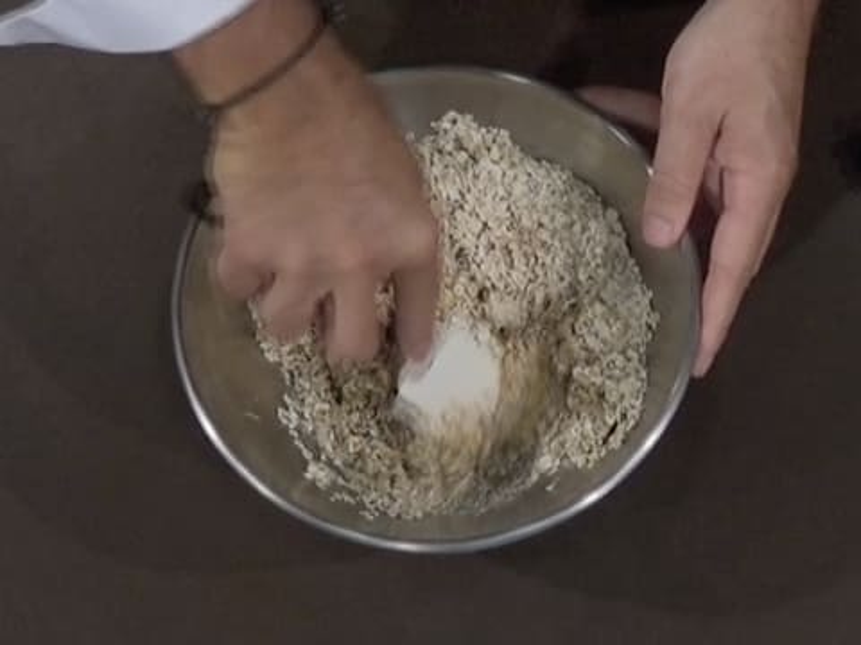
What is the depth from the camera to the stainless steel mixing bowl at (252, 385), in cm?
91.2
